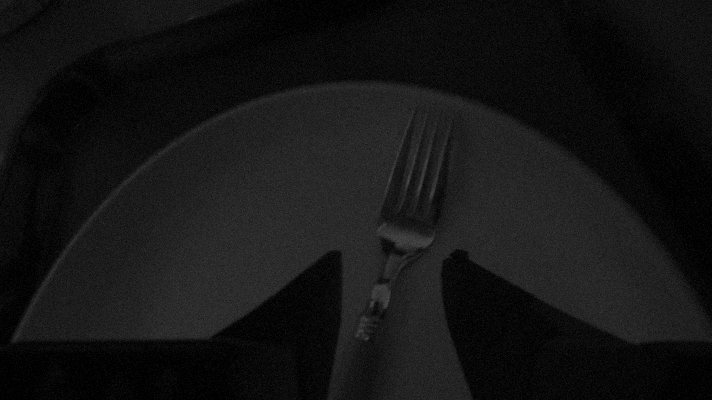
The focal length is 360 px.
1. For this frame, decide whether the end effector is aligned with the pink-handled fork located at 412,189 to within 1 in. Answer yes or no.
yes
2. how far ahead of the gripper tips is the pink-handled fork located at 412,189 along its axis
2.7 in
